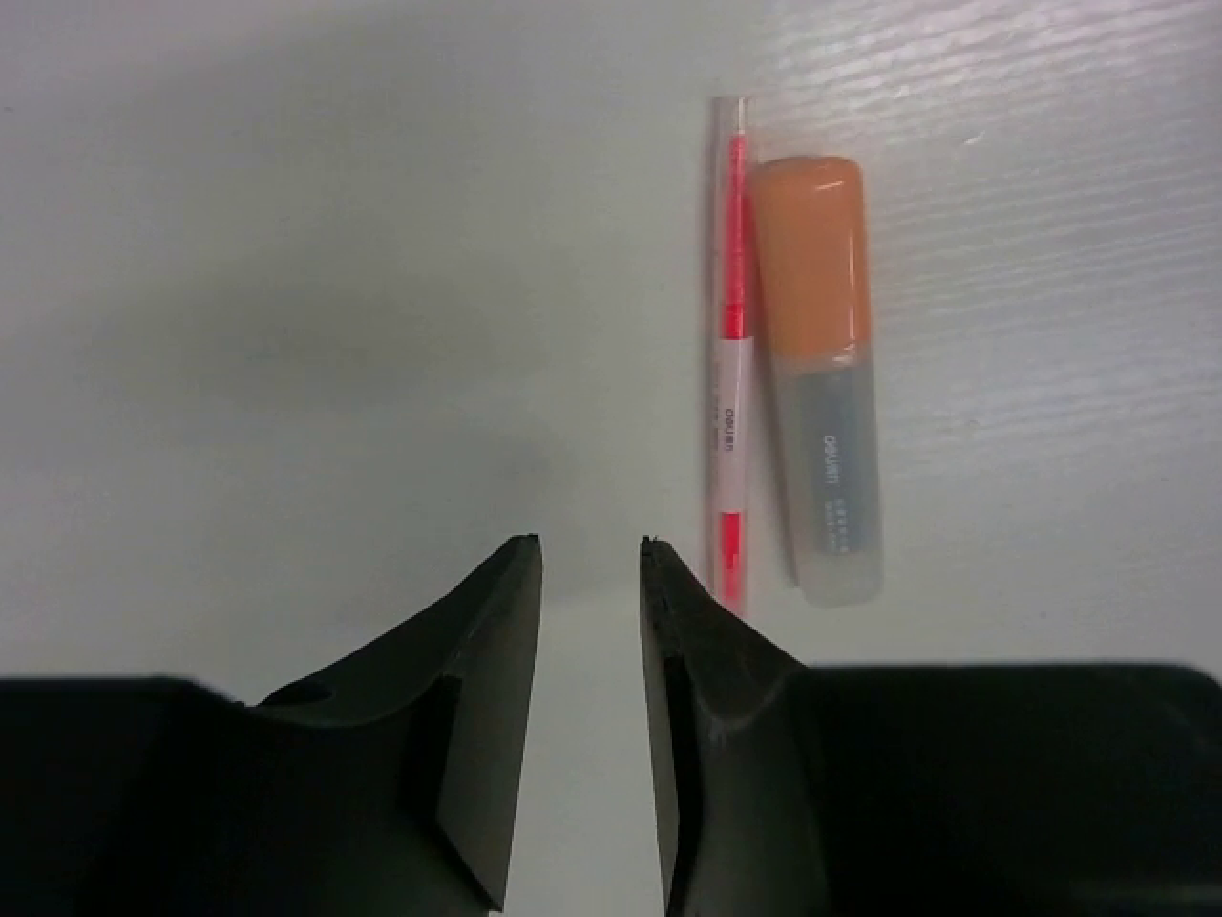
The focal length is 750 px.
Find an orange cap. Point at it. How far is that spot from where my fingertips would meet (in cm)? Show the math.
Where the fingertips would meet: pixel (584, 552), depth ≈ 14.9 cm
Orange cap: pixel (808, 201), depth ≈ 16.0 cm
Ahead = object depth - fingertip depth = 16.0 - 14.9 = 1.1 cm
Right of the fingertips ≈ 4.8 cm
Down from the fingertips ≈ -7.4 cm
Straight-line distance = √(ahead² + right² + down²) = √(1.1² + 4.8² + (-7.4)²) = 8.9 cm
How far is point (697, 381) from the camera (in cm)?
19.4
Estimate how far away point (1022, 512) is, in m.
0.205
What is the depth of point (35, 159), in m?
0.180
